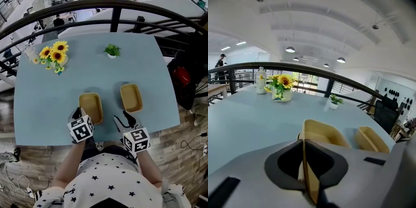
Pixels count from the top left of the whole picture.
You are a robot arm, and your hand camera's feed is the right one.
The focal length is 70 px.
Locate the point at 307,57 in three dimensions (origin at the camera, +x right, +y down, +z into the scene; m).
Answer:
(-0.317, -4.027, 5.209)

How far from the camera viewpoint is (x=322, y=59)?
533.2cm

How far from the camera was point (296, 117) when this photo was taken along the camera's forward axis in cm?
29.2

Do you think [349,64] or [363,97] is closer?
[363,97]

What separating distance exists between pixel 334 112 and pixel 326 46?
534.7 centimetres

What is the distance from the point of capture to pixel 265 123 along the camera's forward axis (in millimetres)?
204

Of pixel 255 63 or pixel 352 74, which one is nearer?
pixel 255 63

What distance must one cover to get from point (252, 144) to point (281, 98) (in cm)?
24.4

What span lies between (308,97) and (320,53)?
5.774 metres

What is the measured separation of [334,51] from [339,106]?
17.744ft

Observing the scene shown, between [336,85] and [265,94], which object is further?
[336,85]

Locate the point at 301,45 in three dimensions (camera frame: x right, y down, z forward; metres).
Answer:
(-0.611, -4.309, 4.052)

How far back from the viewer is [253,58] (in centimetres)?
335.4

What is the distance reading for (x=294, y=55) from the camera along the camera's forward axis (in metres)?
5.088

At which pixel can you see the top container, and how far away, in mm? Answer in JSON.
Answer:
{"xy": [323, 134], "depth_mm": 171}

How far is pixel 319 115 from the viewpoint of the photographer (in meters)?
0.357

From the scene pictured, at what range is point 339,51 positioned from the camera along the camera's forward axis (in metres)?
3.962

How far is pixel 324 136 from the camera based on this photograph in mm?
170
